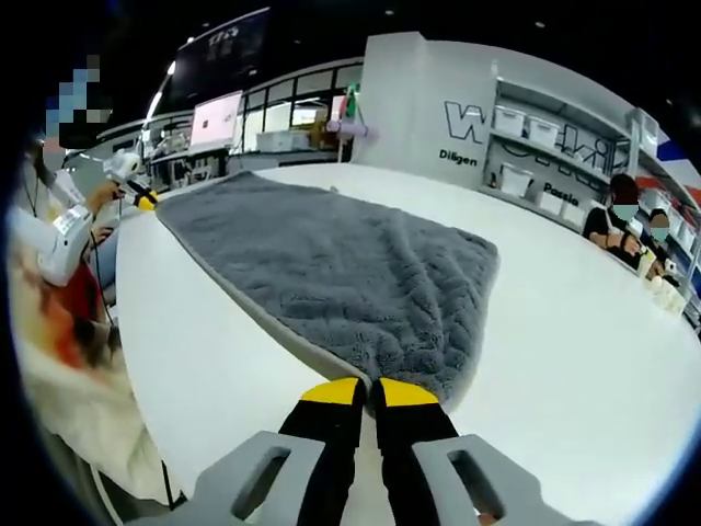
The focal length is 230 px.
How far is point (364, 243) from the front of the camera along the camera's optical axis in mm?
261

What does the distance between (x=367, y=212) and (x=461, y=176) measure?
255.5 cm

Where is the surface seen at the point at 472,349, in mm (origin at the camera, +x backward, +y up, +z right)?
(-141, -52, 75)

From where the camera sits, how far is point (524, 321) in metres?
0.17

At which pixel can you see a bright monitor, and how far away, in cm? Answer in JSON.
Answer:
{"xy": [216, 121], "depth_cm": 71.0}

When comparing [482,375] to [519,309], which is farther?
[519,309]

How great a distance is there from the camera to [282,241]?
0.25 m

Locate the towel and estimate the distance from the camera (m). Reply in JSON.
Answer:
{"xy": [329, 263], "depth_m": 0.221}

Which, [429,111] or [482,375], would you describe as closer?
[482,375]

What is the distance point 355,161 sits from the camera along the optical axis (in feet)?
9.29

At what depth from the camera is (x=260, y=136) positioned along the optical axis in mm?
2283

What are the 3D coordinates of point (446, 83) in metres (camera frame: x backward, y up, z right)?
(-1.919, 2.240, 0.975)

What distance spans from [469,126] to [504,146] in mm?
462

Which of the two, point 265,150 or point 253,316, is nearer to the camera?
point 253,316

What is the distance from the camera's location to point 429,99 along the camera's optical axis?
2.11m

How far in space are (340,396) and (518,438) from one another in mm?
105

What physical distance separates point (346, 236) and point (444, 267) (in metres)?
0.12

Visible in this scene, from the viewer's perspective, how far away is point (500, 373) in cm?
12.5

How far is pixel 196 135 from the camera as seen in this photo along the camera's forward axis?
0.76m
